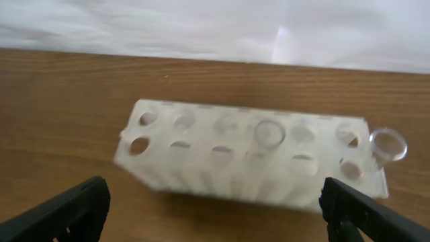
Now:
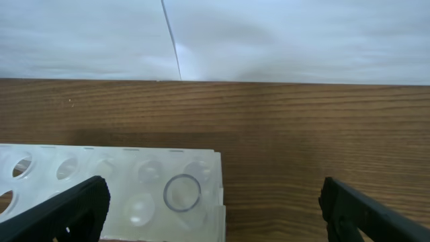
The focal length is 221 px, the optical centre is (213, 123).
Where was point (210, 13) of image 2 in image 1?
out of view
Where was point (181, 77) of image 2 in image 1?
[270, 60]
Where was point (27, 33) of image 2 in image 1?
[143, 12]
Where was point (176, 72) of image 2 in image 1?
[267, 56]
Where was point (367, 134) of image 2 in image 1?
out of view
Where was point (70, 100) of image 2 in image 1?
[166, 76]
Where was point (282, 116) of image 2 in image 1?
[377, 102]
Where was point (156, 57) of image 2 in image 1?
[256, 39]
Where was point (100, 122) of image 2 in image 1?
[198, 97]
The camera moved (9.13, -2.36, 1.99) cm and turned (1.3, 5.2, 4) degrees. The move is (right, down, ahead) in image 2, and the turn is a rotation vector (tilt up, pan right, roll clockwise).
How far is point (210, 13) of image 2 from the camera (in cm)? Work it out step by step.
Same point in image 1: out of view, so can't triangulate
Depth ≈ 21.7 cm
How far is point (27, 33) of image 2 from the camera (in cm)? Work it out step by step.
Same point in image 1: (143, 12)
Lens distortion: small
With the camera's turn undone = (143, 12) rotated by (-1.3, -5.2, -4) degrees = (113, 20)
Parallax in x = 113 - 27 = 86 px
Pixels from centre = 113 - 213 = -100 px
Depth = (focal length · move right - pixels from centre · move ahead) / parallax = (221 · 9.13 - (-100) · 1.99) / 86 = (2017.73 - (-199)) / 86 = 2216.73 / 86 = 25.8 cm
